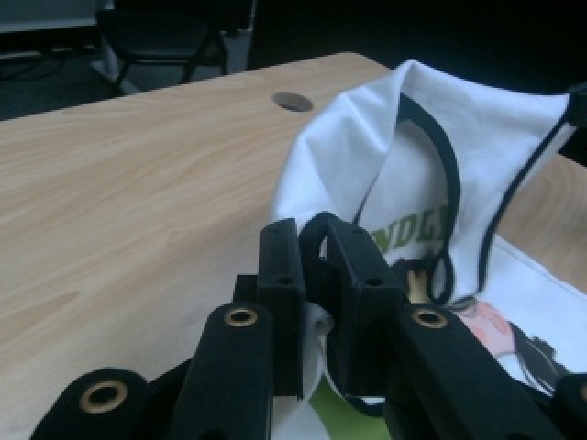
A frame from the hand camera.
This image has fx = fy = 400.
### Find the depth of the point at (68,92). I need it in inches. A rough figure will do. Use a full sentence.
The estimated depth of the point at (68,92) from the camera is 65 inches.

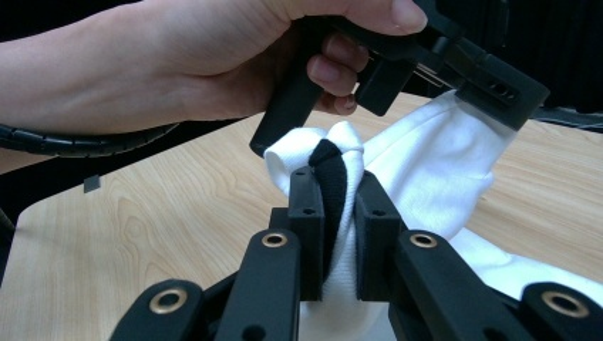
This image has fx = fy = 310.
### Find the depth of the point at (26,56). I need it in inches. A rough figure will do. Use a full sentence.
The estimated depth of the point at (26,56) from the camera is 5 inches.

